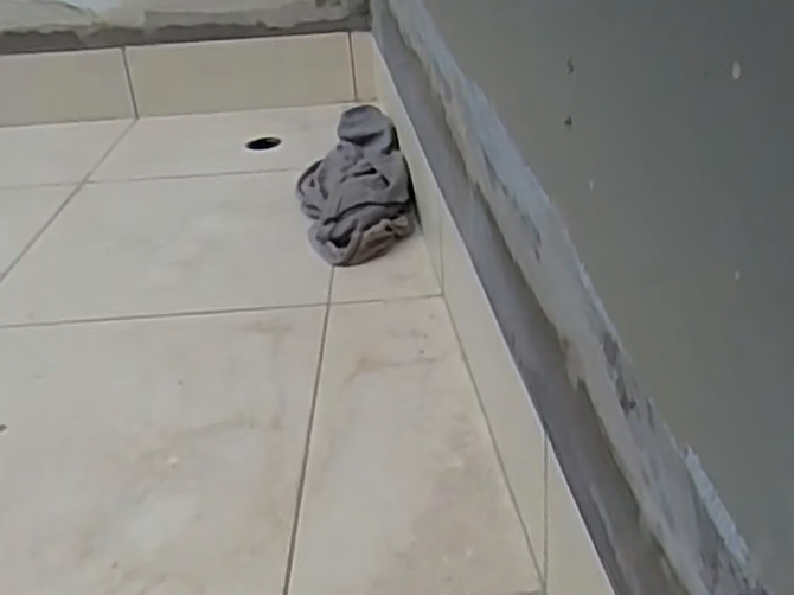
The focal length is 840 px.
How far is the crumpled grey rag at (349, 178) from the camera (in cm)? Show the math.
Edge pixels: (355, 106), (354, 265)
Physical size ≈ 21.8 cm
Apparent size = √((355 − 354)² + (265 − 106)²) = 159 px
Distance = focal length × physical size ÷ apparent size = 840 × 21.8 ÷ 159 = 115.2 cm
